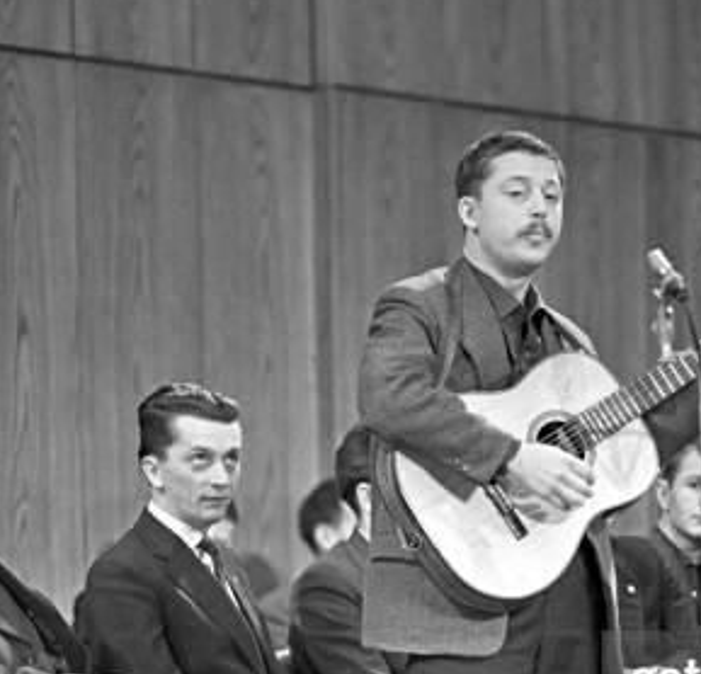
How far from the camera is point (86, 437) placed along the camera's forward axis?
1204cm

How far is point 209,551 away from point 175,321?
2903 millimetres

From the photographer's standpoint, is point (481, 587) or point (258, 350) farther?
point (258, 350)

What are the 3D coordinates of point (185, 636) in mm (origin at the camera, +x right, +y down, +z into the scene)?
(-290, 527, 9311)

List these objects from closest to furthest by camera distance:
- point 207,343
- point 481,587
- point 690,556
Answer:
point 481,587 → point 690,556 → point 207,343

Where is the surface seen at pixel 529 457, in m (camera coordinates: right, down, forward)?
(0.27, 0.18, 8.01)

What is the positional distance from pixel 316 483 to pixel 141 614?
3535mm

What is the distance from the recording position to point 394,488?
8194 millimetres

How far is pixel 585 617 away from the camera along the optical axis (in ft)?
27.2

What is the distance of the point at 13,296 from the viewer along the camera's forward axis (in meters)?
11.8

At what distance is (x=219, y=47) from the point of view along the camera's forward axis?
12.7 m

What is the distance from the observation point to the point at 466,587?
26.4 feet

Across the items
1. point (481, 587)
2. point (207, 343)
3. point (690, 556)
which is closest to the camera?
point (481, 587)

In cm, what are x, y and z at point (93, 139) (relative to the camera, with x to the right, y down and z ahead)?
(-59, -46, 1224)

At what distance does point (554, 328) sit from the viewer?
857cm

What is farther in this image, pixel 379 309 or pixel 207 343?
pixel 207 343

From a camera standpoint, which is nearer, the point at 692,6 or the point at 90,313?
the point at 90,313

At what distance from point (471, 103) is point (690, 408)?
5.09 m

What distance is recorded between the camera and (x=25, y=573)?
38.8ft

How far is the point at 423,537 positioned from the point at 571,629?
0.30 m

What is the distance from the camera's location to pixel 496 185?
331 inches

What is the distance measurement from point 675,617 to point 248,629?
3.40 ft

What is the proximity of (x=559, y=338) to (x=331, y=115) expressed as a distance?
449cm
